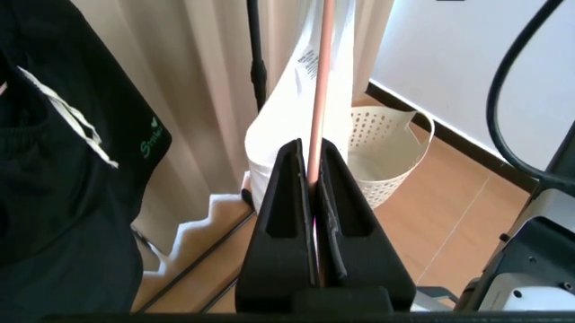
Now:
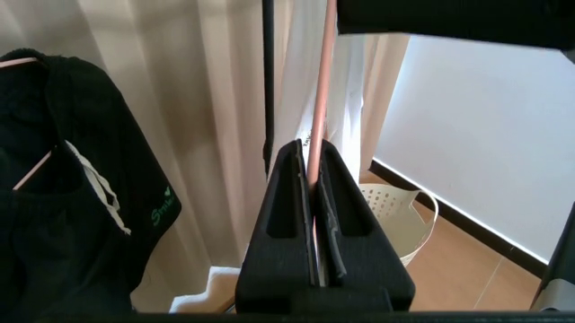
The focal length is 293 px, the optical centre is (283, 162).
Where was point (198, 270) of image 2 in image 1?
[198, 199]
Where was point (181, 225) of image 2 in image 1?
[175, 156]
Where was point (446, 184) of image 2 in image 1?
[443, 105]
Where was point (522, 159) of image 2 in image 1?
[526, 73]
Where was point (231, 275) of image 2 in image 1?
[232, 202]
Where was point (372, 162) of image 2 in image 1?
[368, 85]
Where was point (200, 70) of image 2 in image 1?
out of view
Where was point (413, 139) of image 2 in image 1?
[413, 56]
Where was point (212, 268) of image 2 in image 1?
[212, 196]
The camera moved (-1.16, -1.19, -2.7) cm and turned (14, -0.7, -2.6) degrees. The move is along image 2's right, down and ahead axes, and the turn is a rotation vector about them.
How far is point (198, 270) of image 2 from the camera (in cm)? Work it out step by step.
Match in image 1: (198, 199)
Lens distortion: small
With the camera's turn undone = (198, 199) rotated by (-14, 0.7, 2.6) degrees = (193, 271)
Shift in x = 193 - 198 = -5 px, too small to triangulate
Depth ≈ 110.2 cm
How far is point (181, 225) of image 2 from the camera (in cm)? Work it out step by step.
Match in image 1: (175, 156)
Lens distortion: small
With the camera's turn undone = (175, 156) rotated by (-14, 0.7, 2.6) degrees = (175, 224)
Shift in x = 175 - 181 = -6 px, too small to triangulate
Depth ≈ 91.7 cm
